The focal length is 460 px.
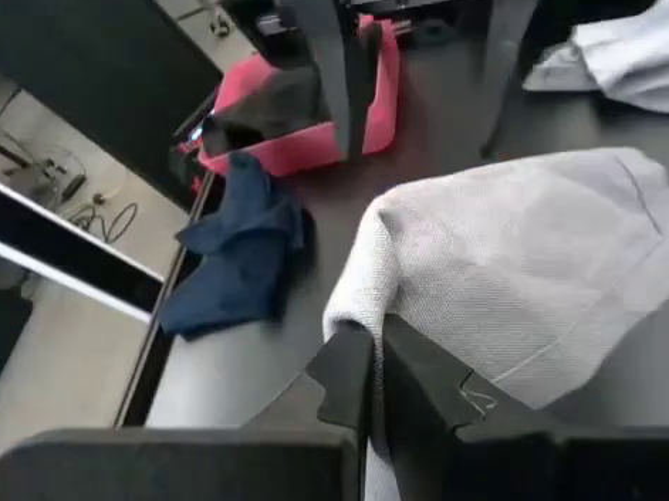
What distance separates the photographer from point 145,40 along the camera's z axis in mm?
1685

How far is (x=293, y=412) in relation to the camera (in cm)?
6.1

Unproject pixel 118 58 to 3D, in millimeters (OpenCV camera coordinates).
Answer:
(-767, -681, 1623)

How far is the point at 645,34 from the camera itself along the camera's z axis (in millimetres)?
400

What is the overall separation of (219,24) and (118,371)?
2253 millimetres

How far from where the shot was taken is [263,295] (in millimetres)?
490

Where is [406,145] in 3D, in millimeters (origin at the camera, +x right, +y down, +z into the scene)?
(82, -119, 523)

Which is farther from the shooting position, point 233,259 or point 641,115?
point 233,259

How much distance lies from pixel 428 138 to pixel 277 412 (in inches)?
19.23

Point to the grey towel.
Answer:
(355, 312)

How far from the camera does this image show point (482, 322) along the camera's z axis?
124 mm

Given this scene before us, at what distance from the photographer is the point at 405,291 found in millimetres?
121

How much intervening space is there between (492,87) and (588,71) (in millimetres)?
327

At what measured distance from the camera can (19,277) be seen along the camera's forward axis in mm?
2574

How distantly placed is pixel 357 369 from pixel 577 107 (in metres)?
0.459

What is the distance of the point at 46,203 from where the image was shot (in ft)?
9.603

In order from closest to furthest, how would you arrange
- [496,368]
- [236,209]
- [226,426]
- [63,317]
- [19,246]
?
[496,368] < [226,426] < [236,209] < [19,246] < [63,317]

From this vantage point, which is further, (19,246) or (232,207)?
(19,246)
